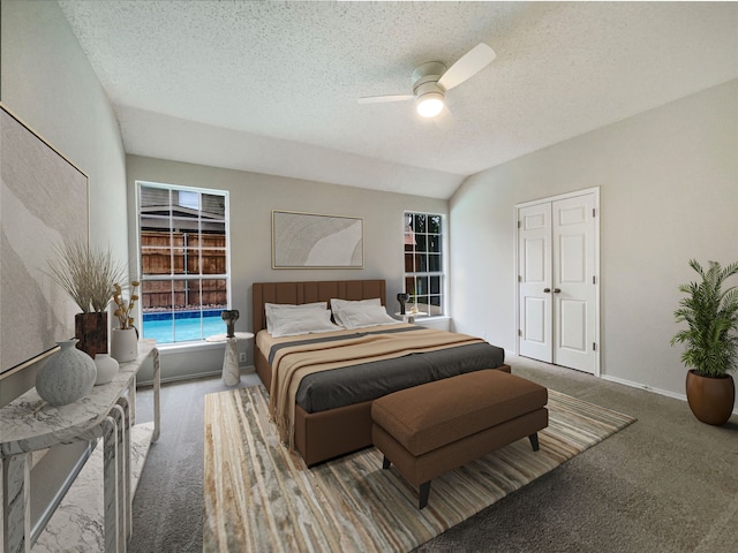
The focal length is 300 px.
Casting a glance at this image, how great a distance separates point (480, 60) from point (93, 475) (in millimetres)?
3494

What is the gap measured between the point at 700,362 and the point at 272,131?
4.66 m

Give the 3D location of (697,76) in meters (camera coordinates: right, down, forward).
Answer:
(2.80, -1.71, 2.54)

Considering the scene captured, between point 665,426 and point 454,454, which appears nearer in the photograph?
point 454,454

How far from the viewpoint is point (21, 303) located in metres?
1.27

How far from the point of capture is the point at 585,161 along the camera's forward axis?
3.61 m

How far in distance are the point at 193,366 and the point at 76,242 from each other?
7.49ft

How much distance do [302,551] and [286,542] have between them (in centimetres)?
10

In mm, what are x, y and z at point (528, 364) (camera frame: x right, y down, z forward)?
(2175, 1201, 4062)

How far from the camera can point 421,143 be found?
3.82 m

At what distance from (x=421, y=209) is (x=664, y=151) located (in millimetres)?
3094

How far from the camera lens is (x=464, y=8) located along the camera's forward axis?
182 cm

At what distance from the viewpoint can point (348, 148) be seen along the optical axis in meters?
3.92

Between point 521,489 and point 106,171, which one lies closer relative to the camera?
point 521,489

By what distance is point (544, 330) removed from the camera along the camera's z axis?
4.11 meters

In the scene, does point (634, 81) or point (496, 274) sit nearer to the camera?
point (634, 81)

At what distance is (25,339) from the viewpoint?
130 cm

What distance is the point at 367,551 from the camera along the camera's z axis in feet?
4.54

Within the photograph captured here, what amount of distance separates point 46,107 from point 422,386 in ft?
8.81

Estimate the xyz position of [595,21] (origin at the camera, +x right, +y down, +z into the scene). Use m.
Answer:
(1.47, -1.66, 1.94)

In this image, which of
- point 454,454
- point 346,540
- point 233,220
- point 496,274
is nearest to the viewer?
point 346,540

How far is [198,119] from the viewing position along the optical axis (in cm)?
314

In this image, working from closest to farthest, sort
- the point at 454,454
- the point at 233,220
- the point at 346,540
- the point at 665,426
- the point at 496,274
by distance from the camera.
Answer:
the point at 346,540, the point at 454,454, the point at 665,426, the point at 233,220, the point at 496,274
